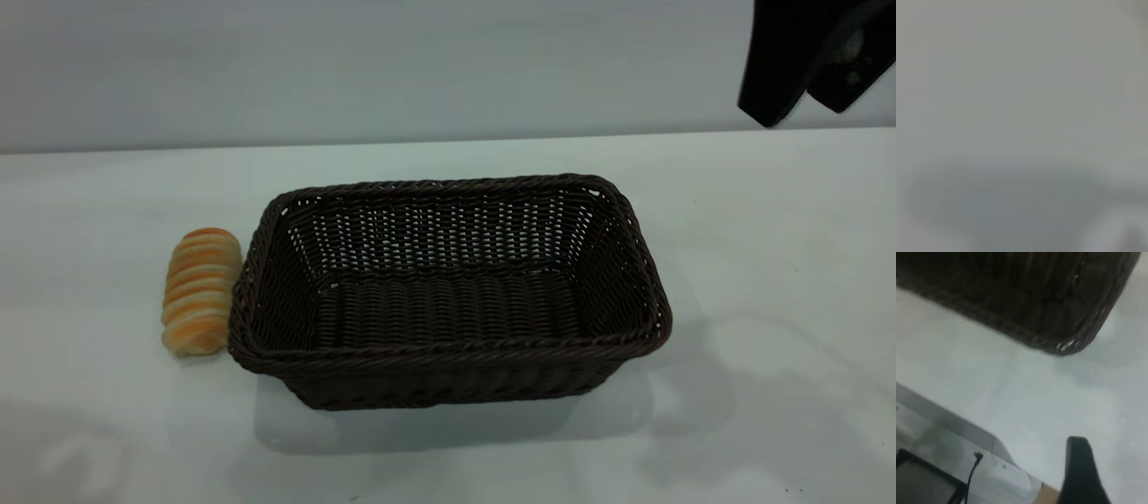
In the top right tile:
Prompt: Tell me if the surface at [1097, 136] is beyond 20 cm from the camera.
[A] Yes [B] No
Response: [A]

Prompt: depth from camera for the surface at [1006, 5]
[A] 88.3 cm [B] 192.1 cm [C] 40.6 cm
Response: [C]

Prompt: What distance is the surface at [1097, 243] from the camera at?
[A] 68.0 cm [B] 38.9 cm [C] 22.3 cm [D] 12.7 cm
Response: [B]

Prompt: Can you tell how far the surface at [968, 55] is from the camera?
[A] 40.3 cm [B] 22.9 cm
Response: [A]

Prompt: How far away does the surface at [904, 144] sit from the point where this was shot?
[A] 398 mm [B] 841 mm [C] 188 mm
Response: [A]

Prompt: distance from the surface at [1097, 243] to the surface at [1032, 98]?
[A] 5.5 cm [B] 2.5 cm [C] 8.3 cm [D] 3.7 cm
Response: [C]

